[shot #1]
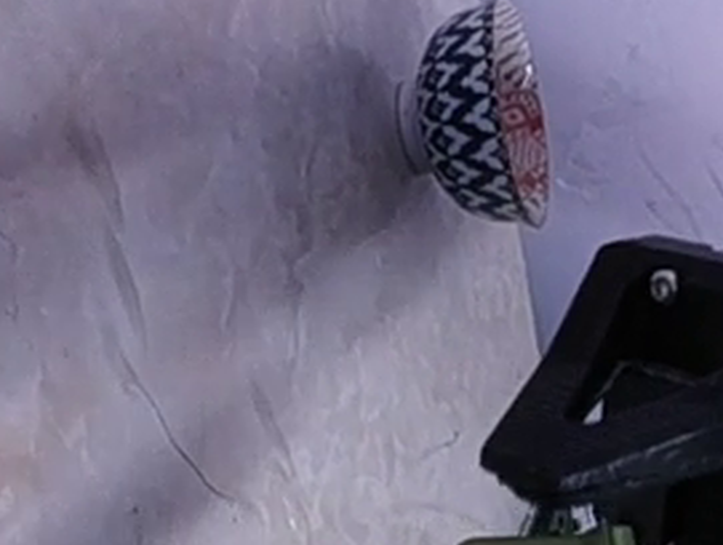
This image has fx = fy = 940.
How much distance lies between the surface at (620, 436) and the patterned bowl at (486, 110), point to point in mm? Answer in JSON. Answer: {"estimate_mm": 272}
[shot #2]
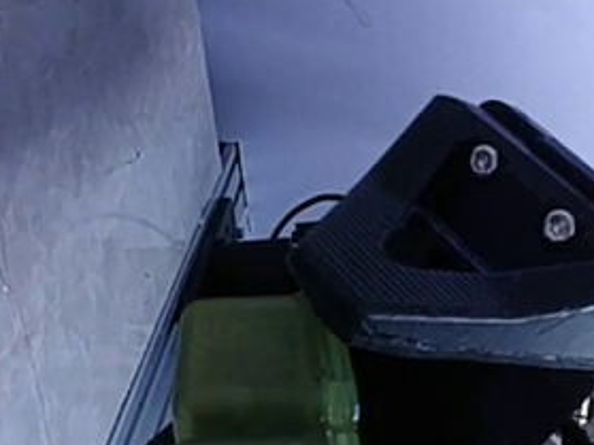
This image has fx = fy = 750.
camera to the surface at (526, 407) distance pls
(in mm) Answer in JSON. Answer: {"estimate_mm": 162}
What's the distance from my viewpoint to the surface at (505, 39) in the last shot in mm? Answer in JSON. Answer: {"estimate_mm": 711}
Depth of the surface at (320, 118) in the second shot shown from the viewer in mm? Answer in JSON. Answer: {"estimate_mm": 755}
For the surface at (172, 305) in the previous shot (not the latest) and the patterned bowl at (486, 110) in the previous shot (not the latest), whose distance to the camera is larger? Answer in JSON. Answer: {"estimate": "patterned bowl at (486, 110) in the previous shot (not the latest)"}
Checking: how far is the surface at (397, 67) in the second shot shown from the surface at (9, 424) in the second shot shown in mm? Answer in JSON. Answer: {"estimate_mm": 568}
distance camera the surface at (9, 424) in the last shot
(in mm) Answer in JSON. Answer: {"estimate_mm": 248}
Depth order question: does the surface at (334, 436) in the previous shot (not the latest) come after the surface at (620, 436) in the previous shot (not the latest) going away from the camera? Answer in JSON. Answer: {"estimate": true}
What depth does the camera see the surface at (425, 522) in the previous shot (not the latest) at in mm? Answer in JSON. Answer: {"estimate_mm": 403}
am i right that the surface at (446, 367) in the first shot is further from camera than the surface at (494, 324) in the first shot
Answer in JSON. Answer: {"estimate": false}
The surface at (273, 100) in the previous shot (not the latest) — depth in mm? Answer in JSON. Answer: {"estimate_mm": 322}
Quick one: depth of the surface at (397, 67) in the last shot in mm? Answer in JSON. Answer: {"estimate_mm": 730}
